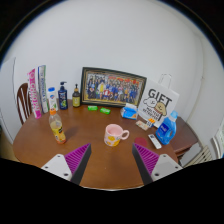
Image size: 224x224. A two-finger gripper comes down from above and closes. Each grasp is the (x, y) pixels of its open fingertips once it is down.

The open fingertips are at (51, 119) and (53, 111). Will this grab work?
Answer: Yes

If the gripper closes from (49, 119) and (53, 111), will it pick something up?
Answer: Yes

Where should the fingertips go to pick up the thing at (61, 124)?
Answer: [[47, 115], [59, 115]]

